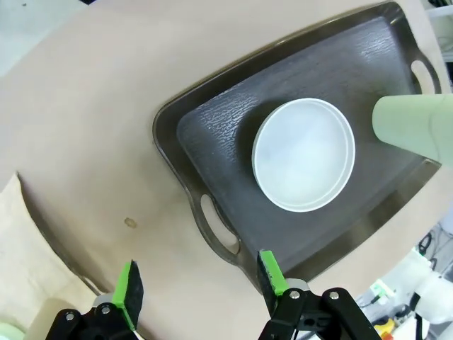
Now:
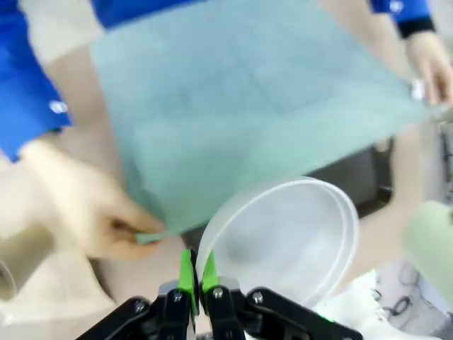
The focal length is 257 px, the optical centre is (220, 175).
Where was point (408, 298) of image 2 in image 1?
[429, 232]
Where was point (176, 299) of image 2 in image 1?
on the gripper
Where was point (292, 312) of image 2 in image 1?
on the gripper
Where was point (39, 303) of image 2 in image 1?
out of view
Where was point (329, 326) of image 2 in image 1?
on the gripper
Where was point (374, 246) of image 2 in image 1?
[429, 209]
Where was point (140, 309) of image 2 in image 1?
on the gripper
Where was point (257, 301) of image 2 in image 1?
on the gripper
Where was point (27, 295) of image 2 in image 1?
out of view
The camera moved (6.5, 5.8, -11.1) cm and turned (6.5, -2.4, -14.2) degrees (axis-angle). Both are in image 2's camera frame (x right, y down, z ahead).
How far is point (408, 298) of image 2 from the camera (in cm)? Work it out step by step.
Same point in image 1: (429, 232)
Lens distortion: too large to triangulate
Depth by eye ≈ 165.6 cm
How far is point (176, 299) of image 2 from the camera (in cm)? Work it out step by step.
Same point in image 1: it moves with the camera, so can't triangulate
Depth by eye ≈ 10.8 cm
